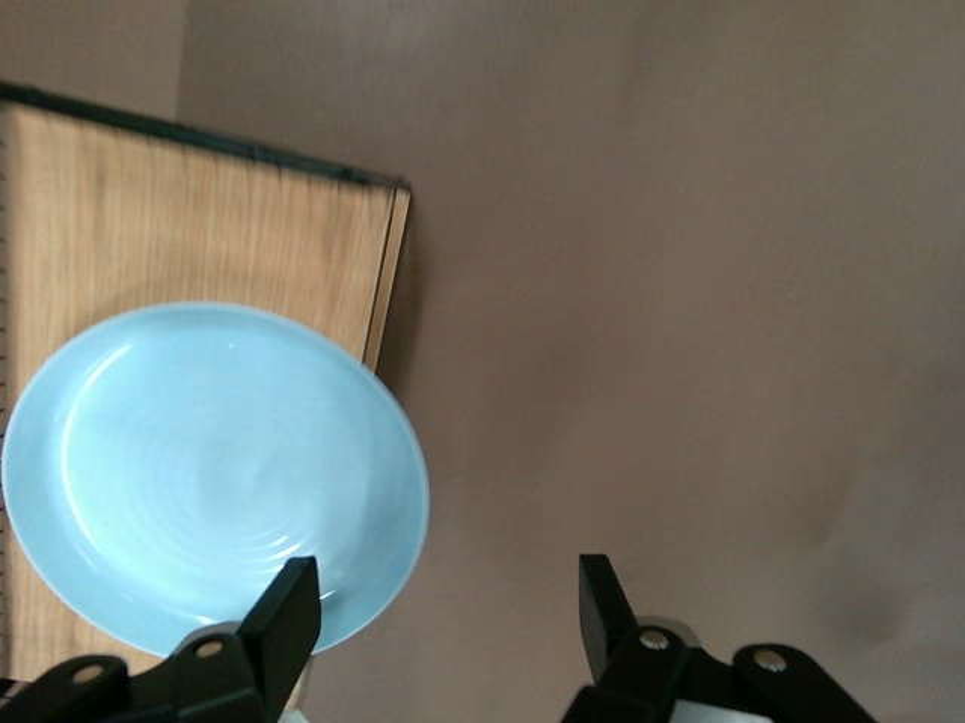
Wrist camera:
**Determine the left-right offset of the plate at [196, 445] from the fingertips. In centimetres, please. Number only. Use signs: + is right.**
-11.8

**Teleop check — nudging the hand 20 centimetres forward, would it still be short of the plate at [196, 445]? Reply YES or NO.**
NO

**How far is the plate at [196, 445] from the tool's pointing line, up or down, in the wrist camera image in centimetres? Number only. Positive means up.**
+1.2

